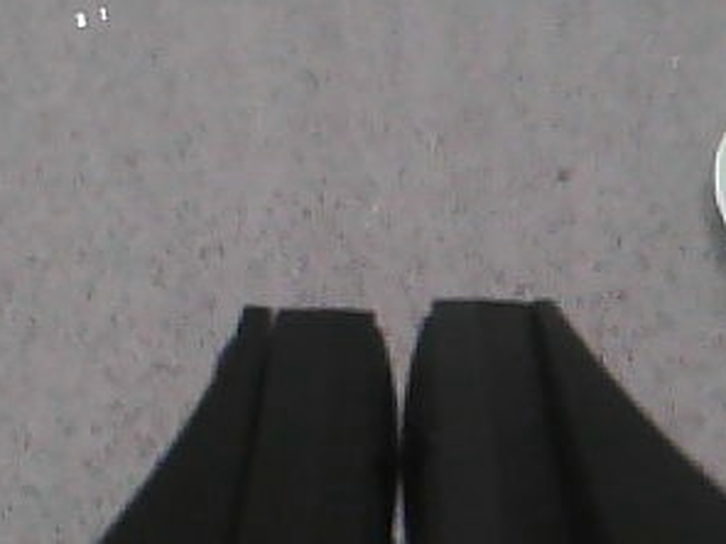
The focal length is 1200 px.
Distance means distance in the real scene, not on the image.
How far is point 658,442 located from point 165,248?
1.305ft

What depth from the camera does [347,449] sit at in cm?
9.4

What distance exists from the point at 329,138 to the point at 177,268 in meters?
0.097

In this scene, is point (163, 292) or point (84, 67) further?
point (84, 67)

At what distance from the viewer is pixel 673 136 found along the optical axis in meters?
0.506

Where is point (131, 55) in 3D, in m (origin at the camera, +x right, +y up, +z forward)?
(-0.113, 0.106, 0.584)

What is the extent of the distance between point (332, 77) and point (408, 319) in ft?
0.540

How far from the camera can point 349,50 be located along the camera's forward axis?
57.5 centimetres

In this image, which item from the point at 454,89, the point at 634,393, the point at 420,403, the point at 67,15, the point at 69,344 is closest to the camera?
the point at 420,403

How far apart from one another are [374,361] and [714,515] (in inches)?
1.40

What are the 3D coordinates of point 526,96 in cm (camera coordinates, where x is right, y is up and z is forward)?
(7.4, 7.9, 53.5)

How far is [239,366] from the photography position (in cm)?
10.5

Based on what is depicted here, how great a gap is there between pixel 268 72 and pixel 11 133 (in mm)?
119

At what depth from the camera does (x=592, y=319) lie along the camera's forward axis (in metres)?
0.430

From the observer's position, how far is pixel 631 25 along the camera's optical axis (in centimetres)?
57.3

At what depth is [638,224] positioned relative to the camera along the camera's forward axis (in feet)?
1.527

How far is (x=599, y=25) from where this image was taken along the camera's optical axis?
0.575 metres

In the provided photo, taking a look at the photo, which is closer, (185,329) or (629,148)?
(185,329)

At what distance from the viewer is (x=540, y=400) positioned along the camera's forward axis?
0.331 feet

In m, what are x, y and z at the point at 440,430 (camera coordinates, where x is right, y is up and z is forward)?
(0.006, -0.012, 0.097)

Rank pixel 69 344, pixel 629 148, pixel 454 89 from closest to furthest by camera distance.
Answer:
pixel 69 344
pixel 629 148
pixel 454 89

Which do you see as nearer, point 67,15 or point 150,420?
point 150,420

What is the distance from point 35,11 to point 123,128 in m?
0.130
